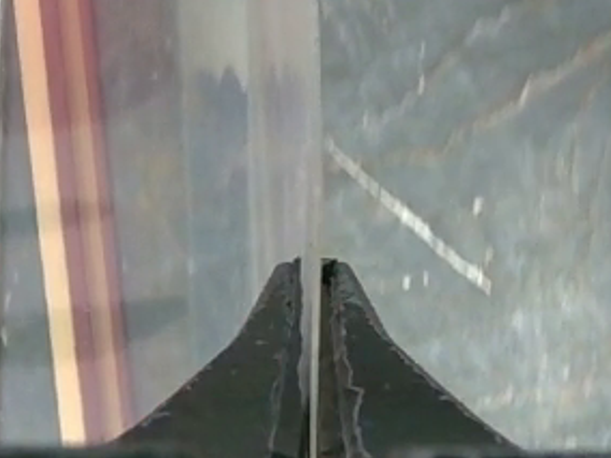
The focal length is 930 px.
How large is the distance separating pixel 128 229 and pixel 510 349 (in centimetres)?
16.1

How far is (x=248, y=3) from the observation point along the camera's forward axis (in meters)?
0.31

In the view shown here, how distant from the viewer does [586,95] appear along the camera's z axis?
242mm

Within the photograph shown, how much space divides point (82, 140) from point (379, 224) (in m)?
0.14

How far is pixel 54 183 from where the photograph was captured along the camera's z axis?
380 millimetres

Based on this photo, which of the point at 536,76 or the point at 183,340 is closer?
the point at 536,76

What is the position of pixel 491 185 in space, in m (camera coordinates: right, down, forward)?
(0.053, -0.012, 0.263)

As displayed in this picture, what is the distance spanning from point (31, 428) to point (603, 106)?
289mm

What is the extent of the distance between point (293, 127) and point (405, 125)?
0.145 feet

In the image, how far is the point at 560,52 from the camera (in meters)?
0.24

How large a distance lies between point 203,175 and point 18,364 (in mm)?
143

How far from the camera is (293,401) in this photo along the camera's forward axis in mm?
91

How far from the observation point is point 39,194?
1.270ft

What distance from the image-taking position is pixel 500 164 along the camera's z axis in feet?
0.85

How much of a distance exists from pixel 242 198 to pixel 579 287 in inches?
4.84

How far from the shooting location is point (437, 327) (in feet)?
0.92

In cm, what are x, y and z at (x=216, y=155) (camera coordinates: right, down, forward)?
(-3.1, -2.6, 32.8)

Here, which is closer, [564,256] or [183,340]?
[564,256]

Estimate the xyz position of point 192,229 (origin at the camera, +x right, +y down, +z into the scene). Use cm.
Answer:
(-4.1, 0.0, 34.0)

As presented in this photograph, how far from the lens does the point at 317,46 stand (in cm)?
29.3
